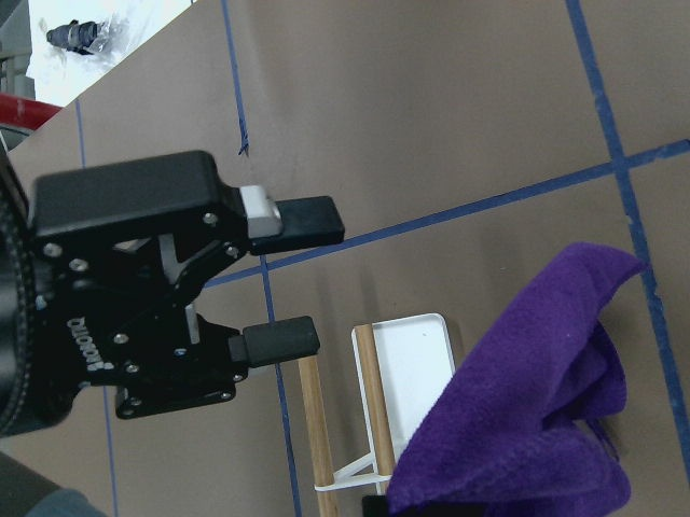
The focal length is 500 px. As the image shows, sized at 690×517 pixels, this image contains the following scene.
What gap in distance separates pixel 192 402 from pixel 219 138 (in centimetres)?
48.4

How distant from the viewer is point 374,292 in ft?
1.740

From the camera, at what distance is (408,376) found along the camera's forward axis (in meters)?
0.504

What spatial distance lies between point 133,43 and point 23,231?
918mm

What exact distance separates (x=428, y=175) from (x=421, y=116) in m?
0.060

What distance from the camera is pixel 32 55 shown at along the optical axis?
3.848 feet

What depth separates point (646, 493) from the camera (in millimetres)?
381

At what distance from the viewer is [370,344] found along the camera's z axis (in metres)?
0.413

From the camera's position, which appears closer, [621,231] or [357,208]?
[621,231]

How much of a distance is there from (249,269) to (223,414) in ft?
0.652

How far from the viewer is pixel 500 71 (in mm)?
453

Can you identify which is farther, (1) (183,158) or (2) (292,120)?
(2) (292,120)

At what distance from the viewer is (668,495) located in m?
0.372

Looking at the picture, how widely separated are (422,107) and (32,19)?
1.150 metres

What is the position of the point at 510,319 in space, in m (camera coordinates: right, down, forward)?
(0.078, 0.030, 0.236)

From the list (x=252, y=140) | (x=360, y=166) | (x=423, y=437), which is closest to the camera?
(x=423, y=437)

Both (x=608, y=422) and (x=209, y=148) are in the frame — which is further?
(x=209, y=148)

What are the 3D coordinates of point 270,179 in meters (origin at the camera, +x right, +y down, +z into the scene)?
(-0.095, -0.097, 0.622)

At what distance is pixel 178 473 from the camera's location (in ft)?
2.360

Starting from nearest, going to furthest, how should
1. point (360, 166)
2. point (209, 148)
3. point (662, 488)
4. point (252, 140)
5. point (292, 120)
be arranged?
1. point (662, 488)
2. point (360, 166)
3. point (292, 120)
4. point (252, 140)
5. point (209, 148)

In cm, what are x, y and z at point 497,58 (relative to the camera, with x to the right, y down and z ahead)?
(13.8, -18.1, 45.6)

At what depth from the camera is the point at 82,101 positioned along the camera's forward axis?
89.8 cm

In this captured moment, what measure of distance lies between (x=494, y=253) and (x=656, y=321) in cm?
13.6
